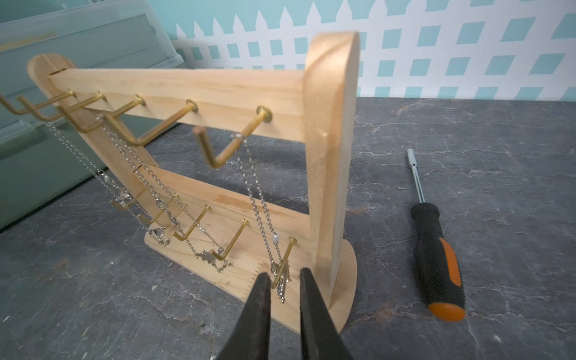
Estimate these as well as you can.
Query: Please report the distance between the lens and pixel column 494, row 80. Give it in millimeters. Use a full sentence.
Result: The range from the camera to pixel column 494, row 80 is 379 mm.
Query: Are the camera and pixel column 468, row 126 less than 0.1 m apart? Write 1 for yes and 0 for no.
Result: 0
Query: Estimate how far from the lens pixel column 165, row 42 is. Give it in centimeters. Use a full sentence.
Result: From where the picture was taken, pixel column 165, row 42 is about 40.6 cm away.
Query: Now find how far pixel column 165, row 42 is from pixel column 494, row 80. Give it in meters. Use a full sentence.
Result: The distance of pixel column 494, row 80 from pixel column 165, row 42 is about 0.642 m.
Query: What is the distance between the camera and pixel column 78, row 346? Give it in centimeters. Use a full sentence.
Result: Pixel column 78, row 346 lies at roughly 19.2 cm from the camera.
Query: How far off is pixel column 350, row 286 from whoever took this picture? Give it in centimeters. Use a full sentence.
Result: Seen from the camera, pixel column 350, row 286 lies at a depth of 18.5 cm.
